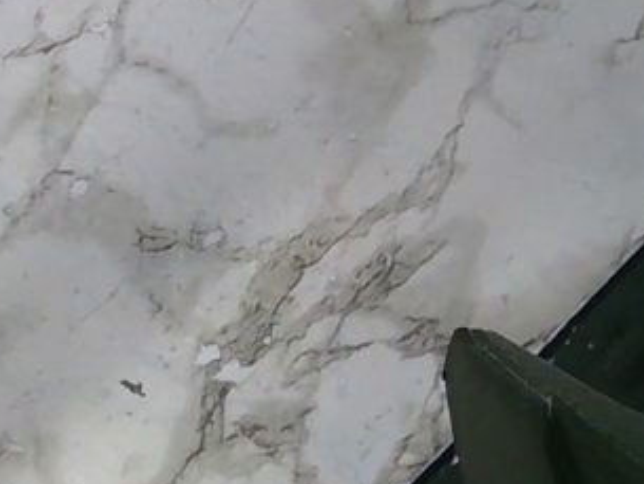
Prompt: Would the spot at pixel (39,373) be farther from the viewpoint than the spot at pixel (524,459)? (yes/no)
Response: yes

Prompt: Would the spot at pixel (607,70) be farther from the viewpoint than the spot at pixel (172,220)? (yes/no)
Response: yes

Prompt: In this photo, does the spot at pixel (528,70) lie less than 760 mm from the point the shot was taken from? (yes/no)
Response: yes

